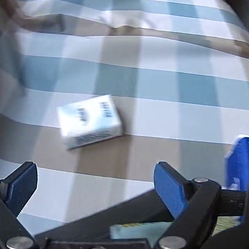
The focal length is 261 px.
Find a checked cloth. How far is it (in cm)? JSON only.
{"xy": [130, 61], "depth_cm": 40.4}
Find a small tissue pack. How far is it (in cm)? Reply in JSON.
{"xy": [91, 120], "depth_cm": 31.0}
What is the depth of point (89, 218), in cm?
25.4
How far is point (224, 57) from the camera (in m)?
0.406
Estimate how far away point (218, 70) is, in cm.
38.9
